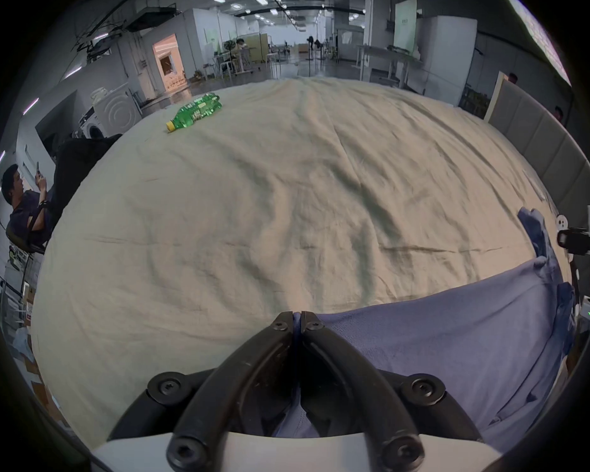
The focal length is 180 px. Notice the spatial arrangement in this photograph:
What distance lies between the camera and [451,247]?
0.485 ft

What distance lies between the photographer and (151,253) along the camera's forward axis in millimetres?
159

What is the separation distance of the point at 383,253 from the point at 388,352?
85mm

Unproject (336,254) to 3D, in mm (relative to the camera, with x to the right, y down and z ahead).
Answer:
(36, 16, 150)

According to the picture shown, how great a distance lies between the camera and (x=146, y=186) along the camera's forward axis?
225 millimetres

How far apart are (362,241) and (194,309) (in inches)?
6.24

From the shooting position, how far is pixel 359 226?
0.538 feet

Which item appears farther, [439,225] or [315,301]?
[439,225]

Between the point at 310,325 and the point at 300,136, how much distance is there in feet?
0.870

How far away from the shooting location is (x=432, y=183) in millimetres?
197

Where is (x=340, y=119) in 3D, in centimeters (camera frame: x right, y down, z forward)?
(8.7, -22.7, 29.5)

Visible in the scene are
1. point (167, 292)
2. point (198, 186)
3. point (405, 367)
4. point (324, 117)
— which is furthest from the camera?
point (324, 117)

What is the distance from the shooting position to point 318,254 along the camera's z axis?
15.1 centimetres

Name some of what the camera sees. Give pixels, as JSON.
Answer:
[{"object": "person", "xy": [21, 201]}]

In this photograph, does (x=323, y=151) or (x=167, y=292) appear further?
(x=323, y=151)

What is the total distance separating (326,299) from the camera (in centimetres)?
13.1

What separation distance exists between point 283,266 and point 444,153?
36.3 cm

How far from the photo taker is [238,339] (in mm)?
118
